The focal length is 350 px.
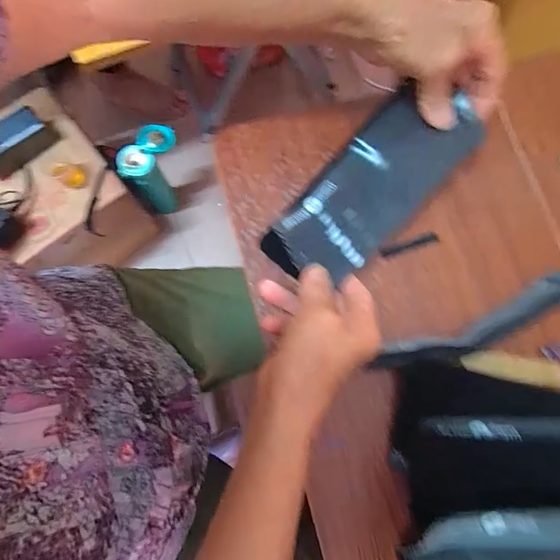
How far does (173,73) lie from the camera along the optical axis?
866mm

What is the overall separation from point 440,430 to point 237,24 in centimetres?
32.7

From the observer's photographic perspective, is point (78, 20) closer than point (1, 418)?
No

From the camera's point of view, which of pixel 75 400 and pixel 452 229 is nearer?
pixel 75 400

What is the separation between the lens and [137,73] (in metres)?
0.852

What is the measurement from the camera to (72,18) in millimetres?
215

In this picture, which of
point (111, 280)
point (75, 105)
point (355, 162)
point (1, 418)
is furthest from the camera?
point (75, 105)

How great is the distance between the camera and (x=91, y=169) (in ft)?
2.149

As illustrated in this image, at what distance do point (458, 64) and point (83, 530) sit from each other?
0.395m

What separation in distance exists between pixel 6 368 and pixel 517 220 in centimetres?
41.8

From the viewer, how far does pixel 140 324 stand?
14.31 inches

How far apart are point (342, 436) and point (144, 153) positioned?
2.054 feet

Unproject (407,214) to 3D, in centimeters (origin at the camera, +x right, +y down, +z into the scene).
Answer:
(11.5, -5.9, 31.9)

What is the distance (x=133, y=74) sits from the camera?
2.797ft

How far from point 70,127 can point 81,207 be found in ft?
0.521

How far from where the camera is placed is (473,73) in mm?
267

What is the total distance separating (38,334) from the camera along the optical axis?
8.61 inches

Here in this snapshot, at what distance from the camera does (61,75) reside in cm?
84.4

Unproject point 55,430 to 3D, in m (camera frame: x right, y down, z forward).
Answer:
(-0.135, 0.090, 0.213)

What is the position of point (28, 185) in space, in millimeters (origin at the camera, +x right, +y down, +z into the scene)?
(-456, -172, 642)

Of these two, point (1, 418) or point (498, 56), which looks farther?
point (498, 56)

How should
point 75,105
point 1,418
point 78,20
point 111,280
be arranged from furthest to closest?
point 75,105, point 111,280, point 78,20, point 1,418

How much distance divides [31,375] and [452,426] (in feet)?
0.946
